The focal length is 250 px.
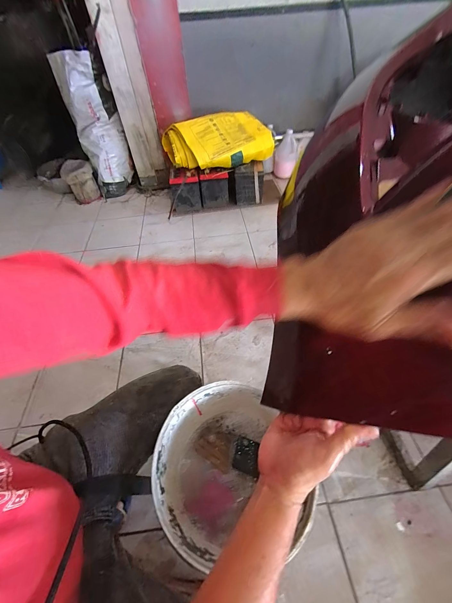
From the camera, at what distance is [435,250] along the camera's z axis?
0.210 m

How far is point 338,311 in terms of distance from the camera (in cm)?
24.2

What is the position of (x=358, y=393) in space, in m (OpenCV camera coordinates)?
(0.145, 0.100, 0.278)

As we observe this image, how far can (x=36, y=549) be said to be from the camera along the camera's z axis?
247 millimetres

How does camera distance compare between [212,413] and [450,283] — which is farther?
[212,413]

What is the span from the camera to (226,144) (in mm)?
1324

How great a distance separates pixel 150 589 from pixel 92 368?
2.384 feet

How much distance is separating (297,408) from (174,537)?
0.306 m

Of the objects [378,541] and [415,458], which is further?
[415,458]

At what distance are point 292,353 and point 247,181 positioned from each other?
131.4cm

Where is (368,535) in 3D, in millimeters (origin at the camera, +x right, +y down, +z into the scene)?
(345, 565, 615)

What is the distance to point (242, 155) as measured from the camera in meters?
1.377

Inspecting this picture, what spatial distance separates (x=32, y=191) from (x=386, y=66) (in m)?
2.165

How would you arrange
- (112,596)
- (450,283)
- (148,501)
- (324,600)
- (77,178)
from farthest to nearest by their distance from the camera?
(77,178) → (148,501) → (324,600) → (112,596) → (450,283)

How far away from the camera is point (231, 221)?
5.074ft

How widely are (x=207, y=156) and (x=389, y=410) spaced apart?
1.367m

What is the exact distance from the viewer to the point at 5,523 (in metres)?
0.220

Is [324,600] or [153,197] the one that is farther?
[153,197]

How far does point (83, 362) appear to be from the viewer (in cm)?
93.9

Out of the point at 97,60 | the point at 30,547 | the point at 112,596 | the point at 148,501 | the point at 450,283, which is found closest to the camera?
the point at 450,283

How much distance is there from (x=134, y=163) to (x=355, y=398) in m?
1.834

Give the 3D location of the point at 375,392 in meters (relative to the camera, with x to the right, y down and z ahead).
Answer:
(0.155, 0.094, 0.265)

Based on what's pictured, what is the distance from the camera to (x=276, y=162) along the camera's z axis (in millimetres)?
1765
